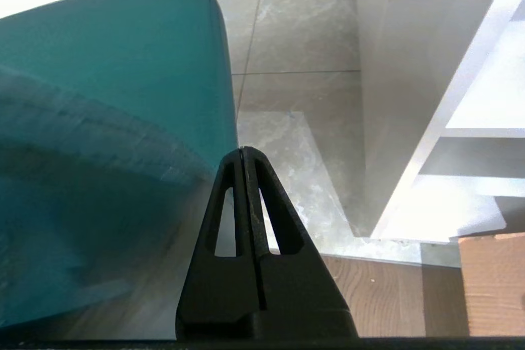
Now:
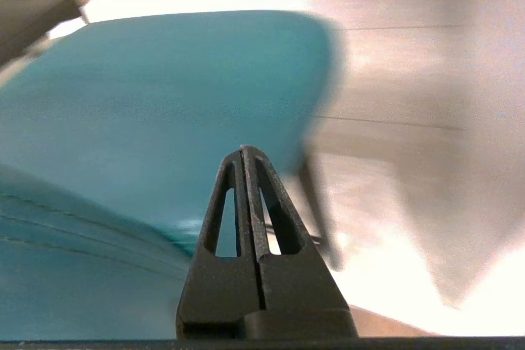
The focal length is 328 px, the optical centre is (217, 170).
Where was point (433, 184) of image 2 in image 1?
[338, 126]
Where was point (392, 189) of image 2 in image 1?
[305, 137]
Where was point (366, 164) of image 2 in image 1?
[279, 116]
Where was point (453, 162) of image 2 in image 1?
[353, 103]
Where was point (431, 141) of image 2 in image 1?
[333, 85]
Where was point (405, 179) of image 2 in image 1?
[315, 125]
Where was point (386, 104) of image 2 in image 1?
[291, 54]
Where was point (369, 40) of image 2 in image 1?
out of view
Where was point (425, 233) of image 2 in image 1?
[336, 172]
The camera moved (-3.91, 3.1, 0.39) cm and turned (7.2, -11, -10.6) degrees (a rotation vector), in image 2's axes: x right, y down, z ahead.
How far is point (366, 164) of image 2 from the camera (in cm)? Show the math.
Same point in image 1: (279, 116)
Lens distortion: small
Without the rotation = (279, 116) rotated by (-7.2, 11, 10.6) degrees = (352, 175)
Shift in x = 352 - 366 = -14 px
Pixels from centre = 352 - 217 = 135 px
Depth = (focal length * move right - pixels from centre * move ahead) / shift = (328 * (-3.91) - 135 * 0.39) / (-14) = (-1282.48 - 52.65) / (-14) = -1335.13 / (-14) = 95.4 cm
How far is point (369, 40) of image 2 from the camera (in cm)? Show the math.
Same point in image 1: out of view, so can't triangulate
Estimated depth ~ 136.6 cm
